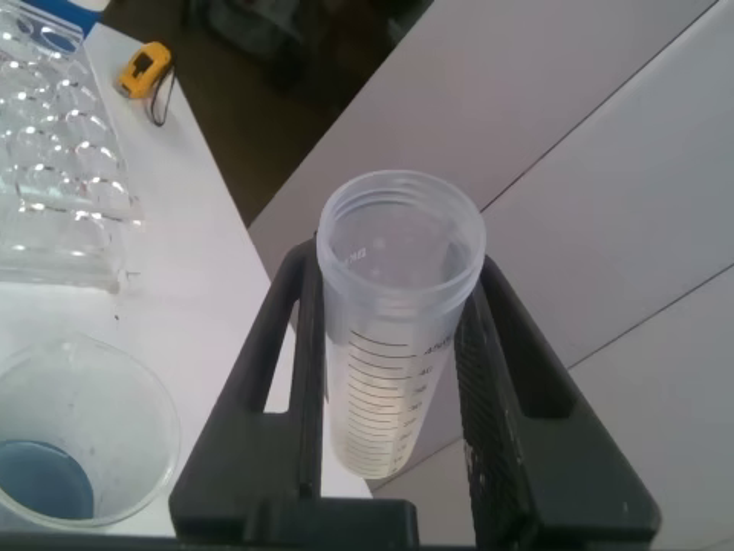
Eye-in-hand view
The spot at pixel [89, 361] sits 21.1 centimetres from the camera.
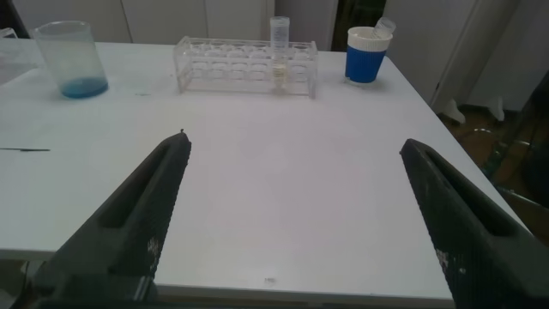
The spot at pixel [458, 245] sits 8.0 centimetres from the camera.
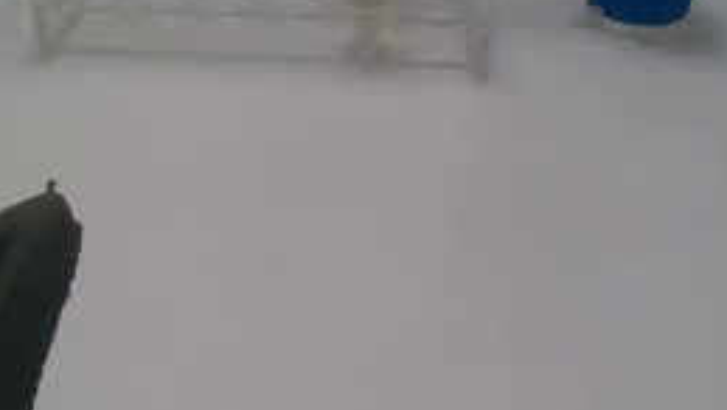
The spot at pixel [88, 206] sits 38.3 centimetres from the camera.
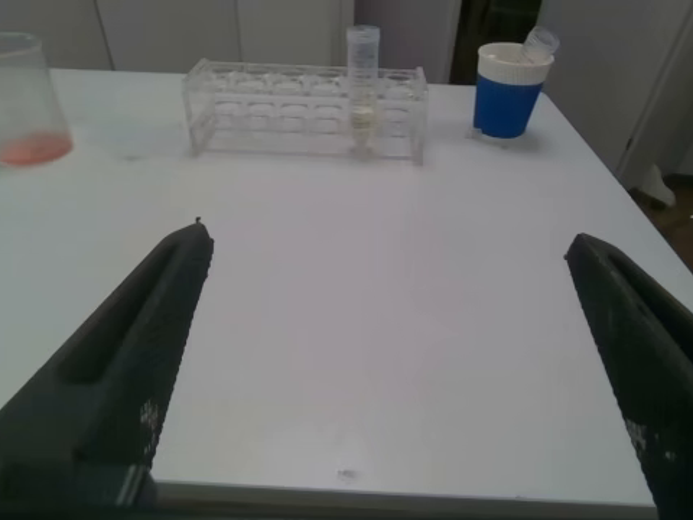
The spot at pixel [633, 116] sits 146.8 centimetres from the camera.
